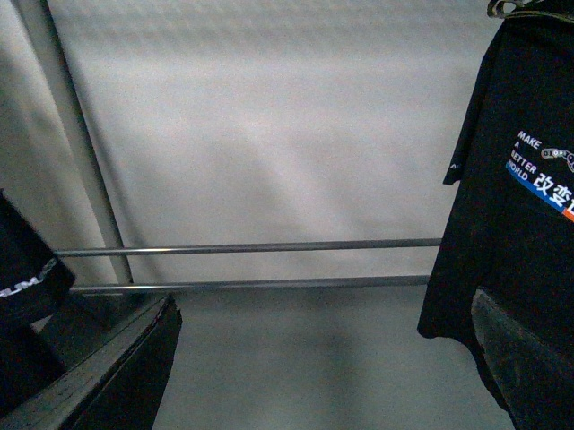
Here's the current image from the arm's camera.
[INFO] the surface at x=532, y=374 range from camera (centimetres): 8
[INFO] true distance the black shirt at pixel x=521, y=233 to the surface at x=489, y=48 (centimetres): 32
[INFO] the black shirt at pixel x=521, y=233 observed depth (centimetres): 63
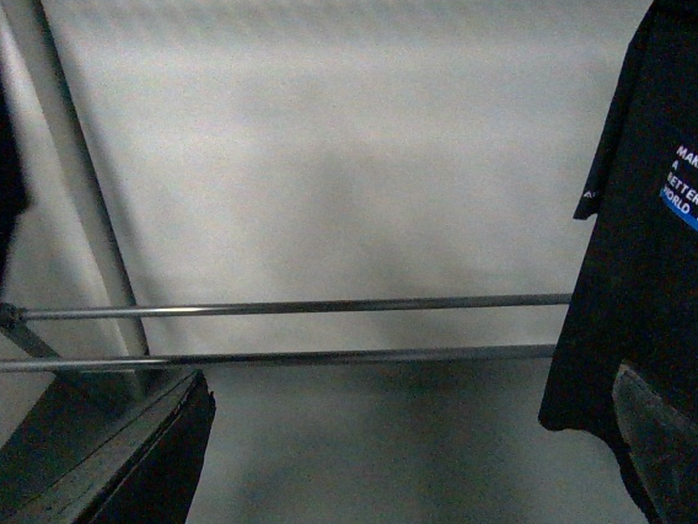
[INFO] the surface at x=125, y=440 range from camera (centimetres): 8
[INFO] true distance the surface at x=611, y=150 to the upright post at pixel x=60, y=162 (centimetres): 123
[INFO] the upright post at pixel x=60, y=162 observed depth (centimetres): 124
